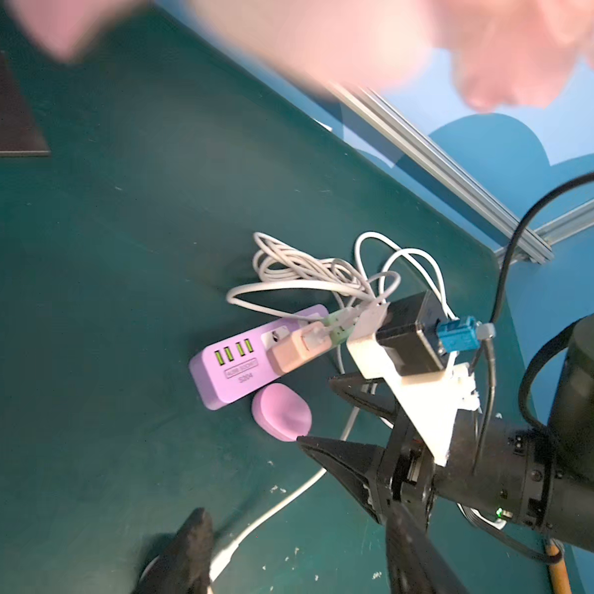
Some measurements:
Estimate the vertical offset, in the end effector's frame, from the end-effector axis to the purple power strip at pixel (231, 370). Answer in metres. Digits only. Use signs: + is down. 0.071
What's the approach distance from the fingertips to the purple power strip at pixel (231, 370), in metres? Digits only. 0.171
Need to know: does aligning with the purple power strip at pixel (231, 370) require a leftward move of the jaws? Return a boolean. true
